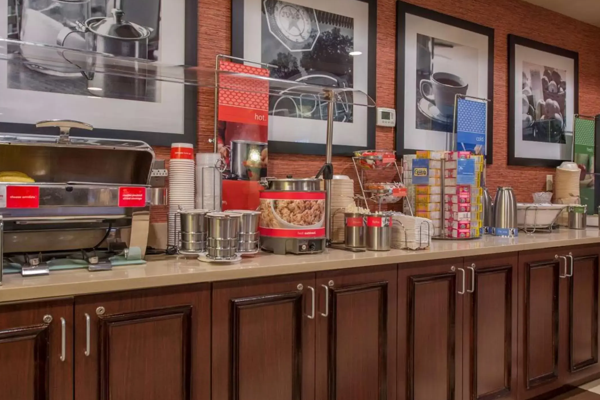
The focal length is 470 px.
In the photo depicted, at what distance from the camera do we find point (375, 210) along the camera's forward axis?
8.97 feet

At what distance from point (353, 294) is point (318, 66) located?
1.29 meters

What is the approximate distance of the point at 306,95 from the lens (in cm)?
235

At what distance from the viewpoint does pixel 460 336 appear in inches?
84.7

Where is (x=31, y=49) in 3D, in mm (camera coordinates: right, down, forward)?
(-920, -517, 1618)

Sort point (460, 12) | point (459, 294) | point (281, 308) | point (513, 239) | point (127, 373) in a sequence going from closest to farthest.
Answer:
point (127, 373), point (281, 308), point (459, 294), point (513, 239), point (460, 12)

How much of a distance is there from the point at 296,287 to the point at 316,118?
1113 millimetres

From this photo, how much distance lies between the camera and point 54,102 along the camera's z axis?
6.02 feet

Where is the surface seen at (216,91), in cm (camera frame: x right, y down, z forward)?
(-37, -48, 211)

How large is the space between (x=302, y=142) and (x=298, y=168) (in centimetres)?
14

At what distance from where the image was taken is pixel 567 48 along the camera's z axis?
3.80 metres

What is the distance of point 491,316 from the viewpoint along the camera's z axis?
7.42 feet

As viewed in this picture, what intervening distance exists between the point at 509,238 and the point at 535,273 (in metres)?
0.24

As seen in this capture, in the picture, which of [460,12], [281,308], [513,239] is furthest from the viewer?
[460,12]

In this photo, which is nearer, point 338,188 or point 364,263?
point 364,263

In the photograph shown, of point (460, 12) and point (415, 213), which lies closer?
point (415, 213)

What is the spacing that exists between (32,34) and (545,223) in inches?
115

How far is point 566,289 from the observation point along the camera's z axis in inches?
102

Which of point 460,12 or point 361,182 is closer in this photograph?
point 361,182

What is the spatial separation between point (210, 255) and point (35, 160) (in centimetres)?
67

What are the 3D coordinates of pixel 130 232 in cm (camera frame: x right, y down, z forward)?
(-58, 11, 162)

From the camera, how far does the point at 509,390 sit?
2341 millimetres

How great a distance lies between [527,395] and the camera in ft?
7.93
